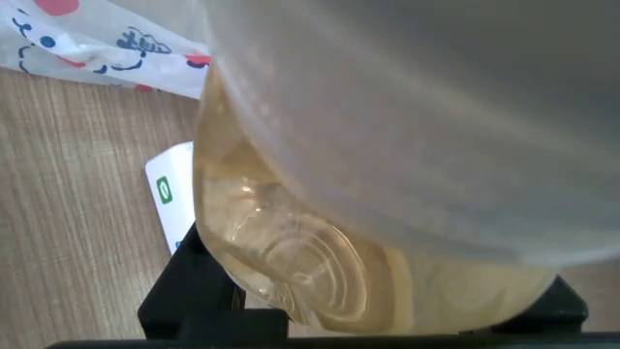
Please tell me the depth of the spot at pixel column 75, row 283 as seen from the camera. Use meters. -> 0.189 m.
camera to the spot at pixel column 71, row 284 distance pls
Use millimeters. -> 187 mm.
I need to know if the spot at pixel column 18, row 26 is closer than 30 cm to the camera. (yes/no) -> Yes.
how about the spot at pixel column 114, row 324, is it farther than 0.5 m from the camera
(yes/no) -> No.
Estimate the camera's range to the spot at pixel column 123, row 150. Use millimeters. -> 224 mm.
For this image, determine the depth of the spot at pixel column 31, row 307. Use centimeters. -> 17.3 cm.
